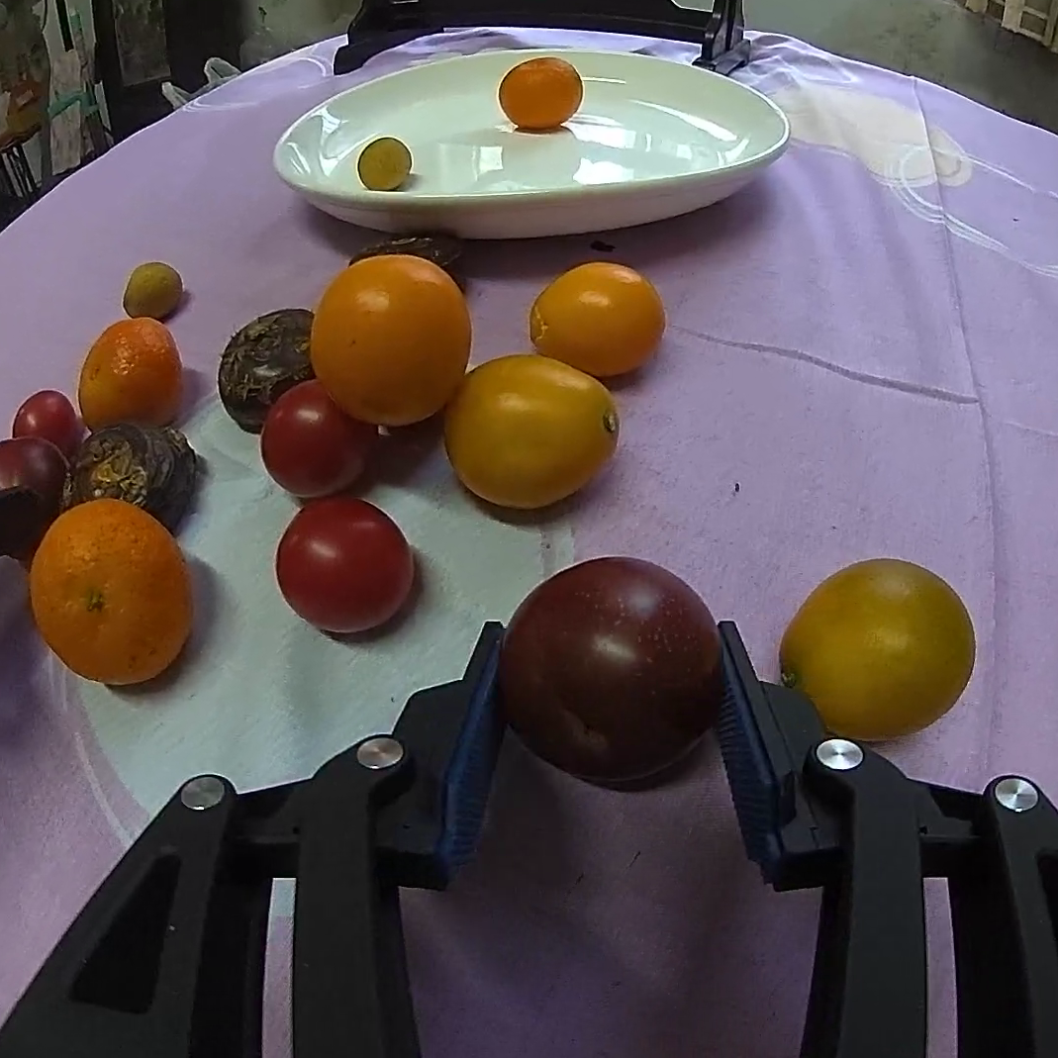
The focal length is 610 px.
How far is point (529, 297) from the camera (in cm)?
20.6
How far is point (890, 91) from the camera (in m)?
0.388
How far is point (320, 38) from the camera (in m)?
1.051
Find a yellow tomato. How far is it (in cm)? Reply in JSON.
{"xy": [879, 648], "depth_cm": 10.1}
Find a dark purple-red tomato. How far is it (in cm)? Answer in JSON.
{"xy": [610, 668], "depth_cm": 9.5}
